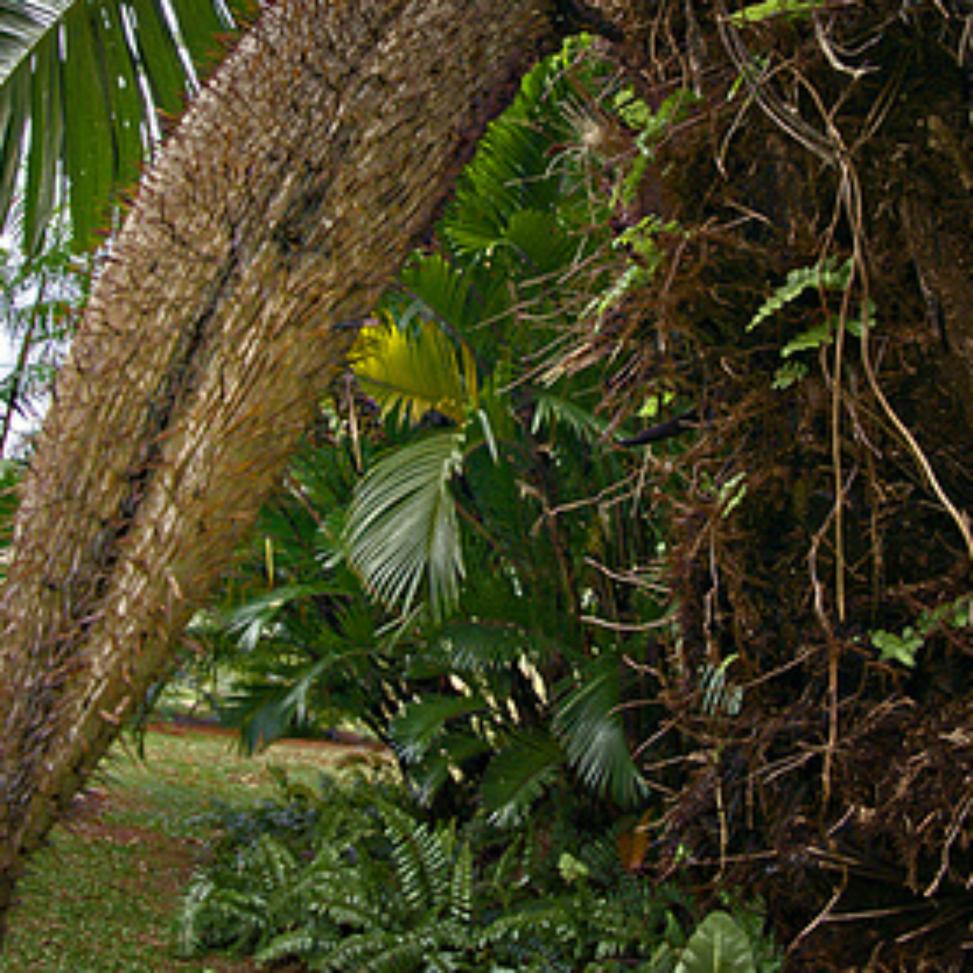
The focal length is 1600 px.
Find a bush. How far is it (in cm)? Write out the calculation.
Location: (432, 904)
Endpoints: (201, 873), (684, 939)
Size in the image = sqrt((684 - 201)^2 + (939 - 873)^2) = 487 px
Real size: about 103.1 cm
Depth = focal length * real size / size in the image = 1600 * 103.1 / 487 = 338.7 cm
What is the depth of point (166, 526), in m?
0.839
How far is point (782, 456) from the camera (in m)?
1.202
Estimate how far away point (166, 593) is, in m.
0.830
